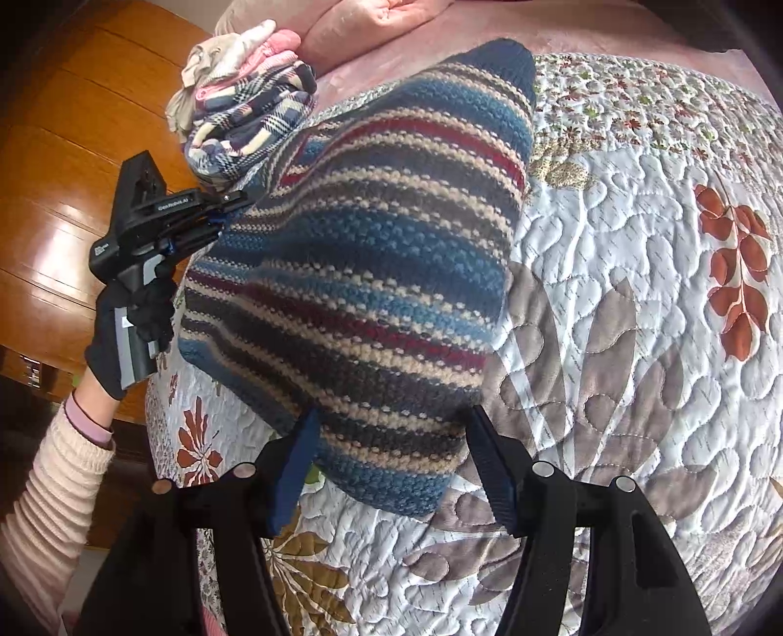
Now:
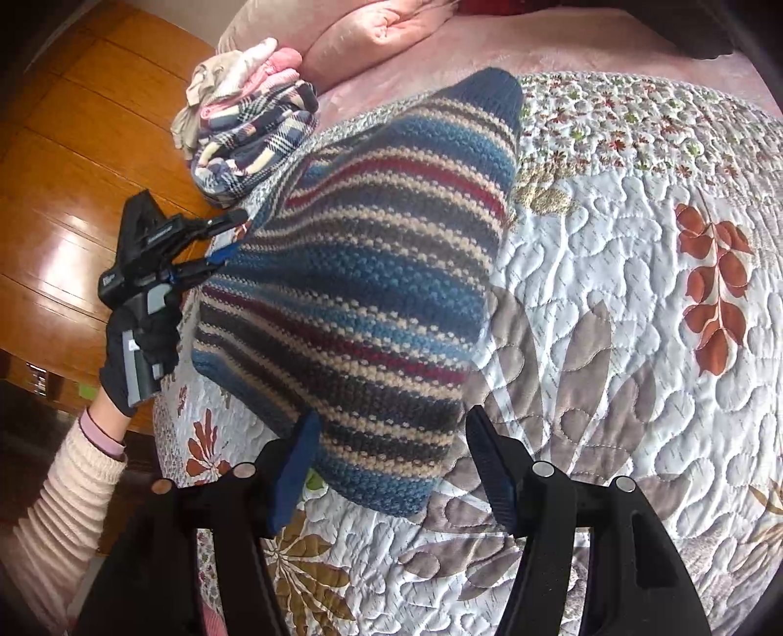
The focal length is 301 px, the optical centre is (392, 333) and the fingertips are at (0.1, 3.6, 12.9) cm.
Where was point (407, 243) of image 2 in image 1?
[427, 208]
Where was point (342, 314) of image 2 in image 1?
[353, 288]
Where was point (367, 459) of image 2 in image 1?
[379, 456]
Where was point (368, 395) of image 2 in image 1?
[381, 383]
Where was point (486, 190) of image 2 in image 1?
[508, 158]
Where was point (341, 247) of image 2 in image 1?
[349, 211]
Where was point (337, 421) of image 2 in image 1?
[345, 414]
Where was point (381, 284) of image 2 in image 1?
[400, 253]
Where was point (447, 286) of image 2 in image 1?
[472, 258]
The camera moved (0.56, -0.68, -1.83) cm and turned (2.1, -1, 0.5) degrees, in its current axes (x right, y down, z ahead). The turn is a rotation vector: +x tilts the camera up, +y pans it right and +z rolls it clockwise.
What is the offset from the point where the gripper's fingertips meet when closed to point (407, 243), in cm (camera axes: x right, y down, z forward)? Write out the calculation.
In image 1: (427, 208)
Lens distortion: too large to triangulate
Depth: about 13.4 cm
Right of the camera = (x - centre x) * depth / focal length = (407 - 392) * 13.4 / 301 = 0.7 cm
Down from the camera = (y - centre y) * depth / focal length = (243 - 333) * 13.4 / 301 = -4.0 cm
From the fingertips = (right, down, depth) - fingertips = (0.7, -4.0, 13.4) - (0.1, 3.6, 12.9) = (0.6, -7.6, 0.5) cm
Between the fingers? no
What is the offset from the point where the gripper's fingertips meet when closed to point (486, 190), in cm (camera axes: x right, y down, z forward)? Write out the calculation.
In image 1: (508, 158)
Lens distortion: too large to triangulate
Depth: about 13.9 cm
Right of the camera: about 4.9 cm
Down from the camera: about -7.5 cm
From the fingertips = (right, down, depth) - fingertips = (4.9, -7.5, 13.9) - (0.1, 3.6, 12.9) = (4.8, -11.1, 1.0) cm
Between the fingers? no
